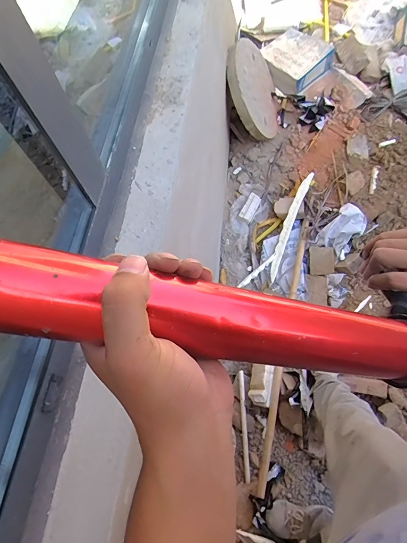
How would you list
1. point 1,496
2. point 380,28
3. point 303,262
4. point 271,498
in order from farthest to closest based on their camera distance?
point 380,28, point 303,262, point 271,498, point 1,496

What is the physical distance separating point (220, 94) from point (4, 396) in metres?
1.54

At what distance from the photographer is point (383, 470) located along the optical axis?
21.42 inches

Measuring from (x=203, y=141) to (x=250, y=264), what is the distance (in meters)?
0.66

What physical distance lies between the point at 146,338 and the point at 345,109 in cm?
202.3

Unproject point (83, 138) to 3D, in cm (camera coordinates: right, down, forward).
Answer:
(-17.1, -19.0, 45.3)

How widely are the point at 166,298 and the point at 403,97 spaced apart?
216.5 cm

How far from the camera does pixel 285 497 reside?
1181 mm

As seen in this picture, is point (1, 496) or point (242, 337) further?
point (1, 496)

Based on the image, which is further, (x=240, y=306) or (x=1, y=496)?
(x=1, y=496)

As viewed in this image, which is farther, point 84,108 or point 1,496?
point 84,108

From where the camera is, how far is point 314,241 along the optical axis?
155.0cm

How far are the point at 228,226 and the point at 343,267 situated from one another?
0.59 meters

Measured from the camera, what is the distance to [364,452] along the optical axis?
0.62 m

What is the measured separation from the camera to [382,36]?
6.244ft

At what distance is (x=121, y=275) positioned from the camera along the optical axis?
0.560ft

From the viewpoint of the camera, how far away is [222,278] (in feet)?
5.22

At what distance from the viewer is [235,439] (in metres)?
1.29

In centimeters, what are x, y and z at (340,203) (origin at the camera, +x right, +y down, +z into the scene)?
(73.2, -36.1, 169.3)

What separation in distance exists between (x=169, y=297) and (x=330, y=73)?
2059 mm

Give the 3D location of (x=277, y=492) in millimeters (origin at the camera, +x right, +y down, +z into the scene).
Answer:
(273, 812, 1165)

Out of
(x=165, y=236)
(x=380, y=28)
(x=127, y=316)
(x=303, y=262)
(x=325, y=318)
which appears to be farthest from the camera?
(x=380, y=28)

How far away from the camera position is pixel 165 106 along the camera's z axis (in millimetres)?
682
